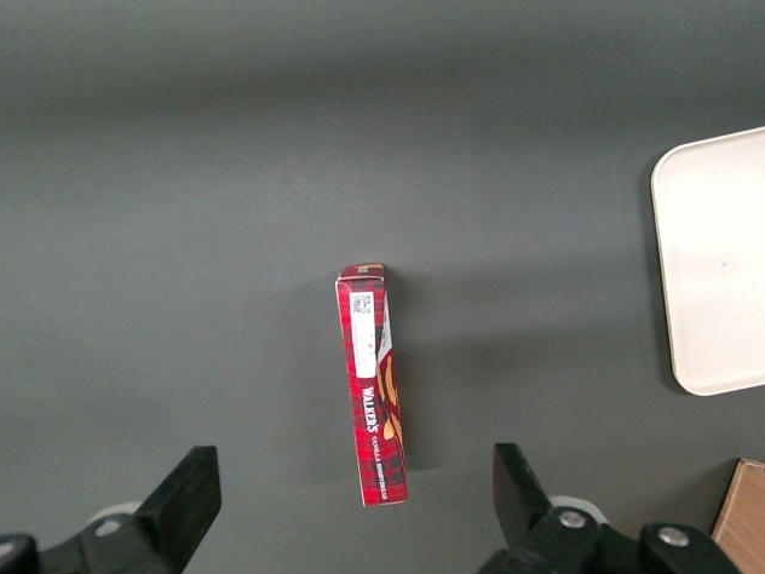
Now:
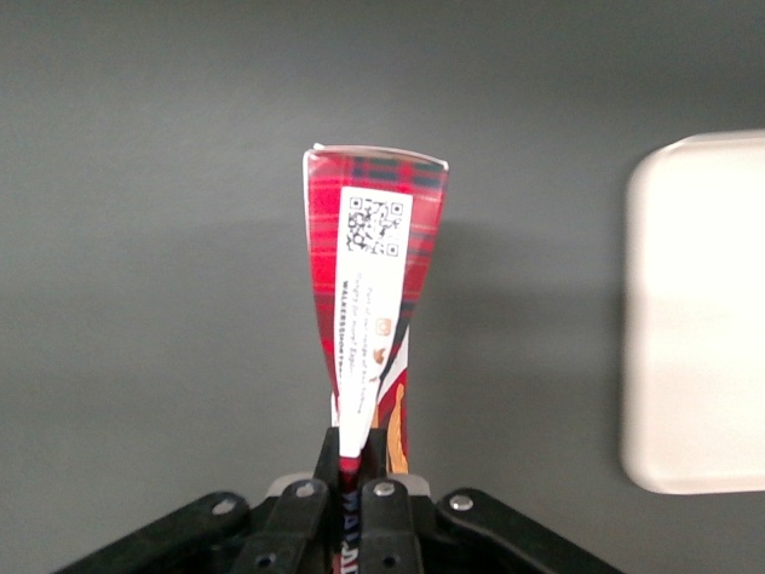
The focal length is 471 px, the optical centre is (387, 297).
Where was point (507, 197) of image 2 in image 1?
[565, 201]
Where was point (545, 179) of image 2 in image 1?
[589, 184]
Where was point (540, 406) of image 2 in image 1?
[606, 343]
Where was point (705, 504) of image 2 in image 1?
[735, 397]
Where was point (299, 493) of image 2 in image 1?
on the gripper
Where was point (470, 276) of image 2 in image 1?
[545, 259]
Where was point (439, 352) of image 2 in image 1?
[530, 316]
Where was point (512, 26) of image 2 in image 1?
[553, 83]
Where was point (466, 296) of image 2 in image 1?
[544, 273]
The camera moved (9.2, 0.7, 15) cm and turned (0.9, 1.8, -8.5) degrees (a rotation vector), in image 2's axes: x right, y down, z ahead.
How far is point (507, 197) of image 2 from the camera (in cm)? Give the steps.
In image 1: (565, 201)
Lens distortion: small
With the camera's turn undone = (565, 201) rotated by (-0.9, -1.8, 8.5) degrees = (559, 236)
Disparity in x = 559 - 507 = 52 px
Pixels from centre = 559 - 387 = 172 px
Depth = (focal length × move right - pixels from centre × move ahead) / disparity = (471 × 9.2 - 172 × 15) / 52 = (4333.2 - 2580) / 52 = 1753.2 / 52 = 33.7 cm
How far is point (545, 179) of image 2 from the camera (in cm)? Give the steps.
In image 1: (589, 184)
Lens distortion: small
With the camera's turn undone = (589, 184) rotated by (-0.9, -1.8, 8.5) degrees = (585, 223)
Disparity in y = 223 - 179 = 44 px
Pixels from centre = 223 - 297 = -74 px
Depth = (focal length × move down - pixels from centre × move ahead) / disparity = (471 × 0.7 - (-74) × 15) / 44 = (329.7 - (-1110)) / 44 = 1439.7 / 44 = 32.7 cm
